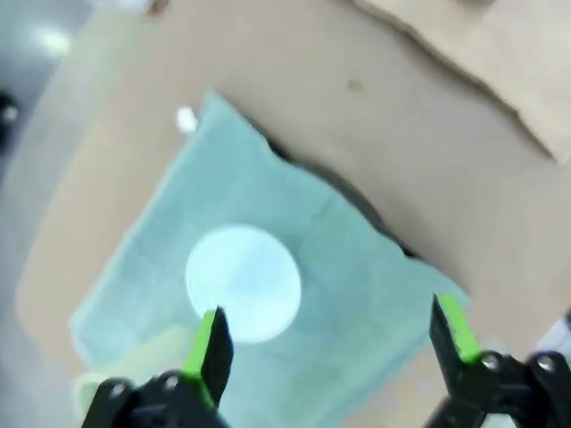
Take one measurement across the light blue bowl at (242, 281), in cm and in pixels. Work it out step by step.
True size ≈ 11.7 cm
Edge pixels: (195, 246), (294, 317)
Size in the image = √((294 − 195)² + (317 − 246)²) = 122 px
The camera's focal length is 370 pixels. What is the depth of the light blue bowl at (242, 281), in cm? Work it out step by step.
Depth = focal length × true size ÷ size in the image = 370 × 11.7 ÷ 122 = 35.5 cm
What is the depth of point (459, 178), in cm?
35.4
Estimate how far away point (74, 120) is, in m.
1.268
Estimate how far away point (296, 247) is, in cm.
37.6
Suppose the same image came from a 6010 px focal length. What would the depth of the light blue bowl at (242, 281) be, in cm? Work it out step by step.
Depth = focal length × true size ÷ size in the image = 6010 × 11.7 ÷ 122 = 576.4 cm
